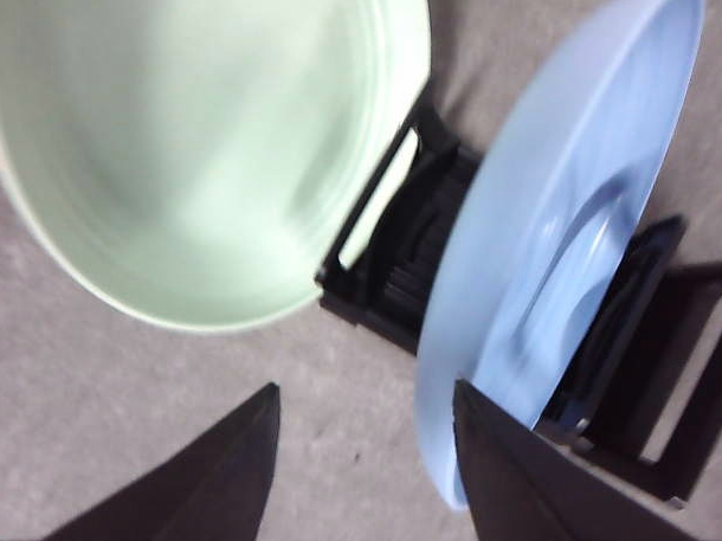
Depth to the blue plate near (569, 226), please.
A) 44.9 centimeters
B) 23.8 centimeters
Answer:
B
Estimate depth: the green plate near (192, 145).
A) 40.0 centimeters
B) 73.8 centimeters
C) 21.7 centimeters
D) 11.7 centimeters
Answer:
C
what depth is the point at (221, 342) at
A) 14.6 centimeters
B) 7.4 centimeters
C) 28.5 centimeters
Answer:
C
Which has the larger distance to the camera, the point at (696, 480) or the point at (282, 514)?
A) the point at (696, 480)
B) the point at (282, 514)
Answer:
B
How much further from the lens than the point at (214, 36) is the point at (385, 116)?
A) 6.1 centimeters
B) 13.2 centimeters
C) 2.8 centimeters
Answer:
A
